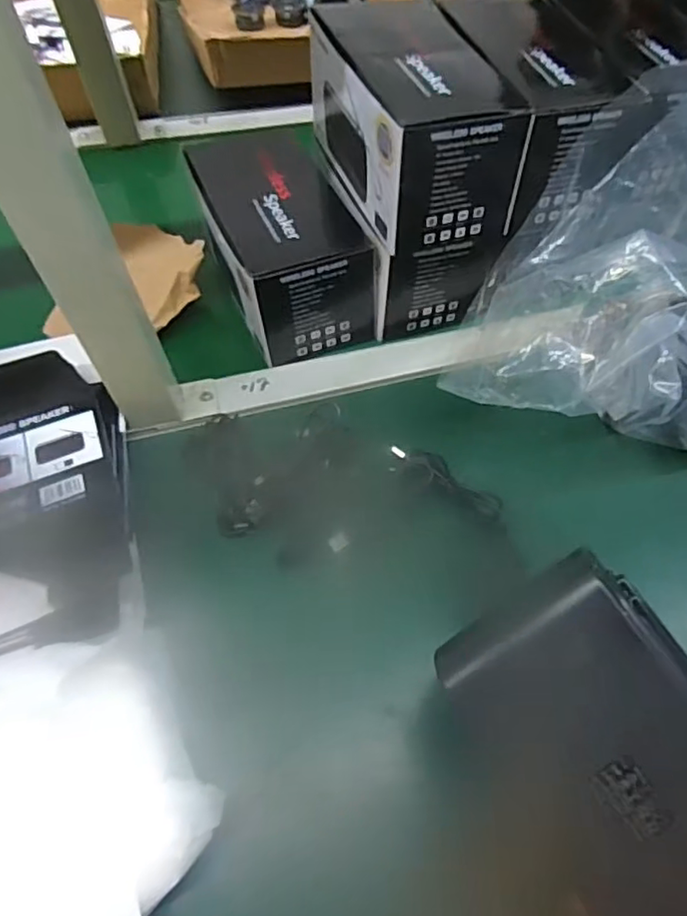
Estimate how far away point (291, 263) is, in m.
0.486
